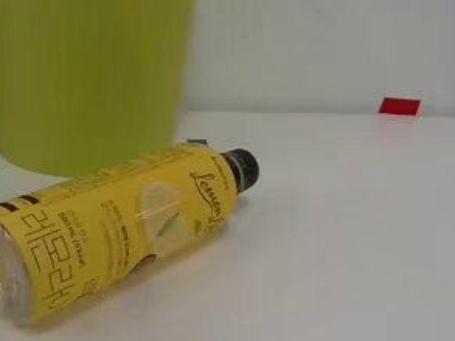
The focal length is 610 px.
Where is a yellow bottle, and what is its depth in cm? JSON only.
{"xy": [107, 233], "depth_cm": 31.9}
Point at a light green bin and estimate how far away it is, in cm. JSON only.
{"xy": [83, 3], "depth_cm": 41.4}
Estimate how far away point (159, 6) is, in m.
0.439
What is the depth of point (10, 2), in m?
0.422
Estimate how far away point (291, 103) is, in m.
0.659
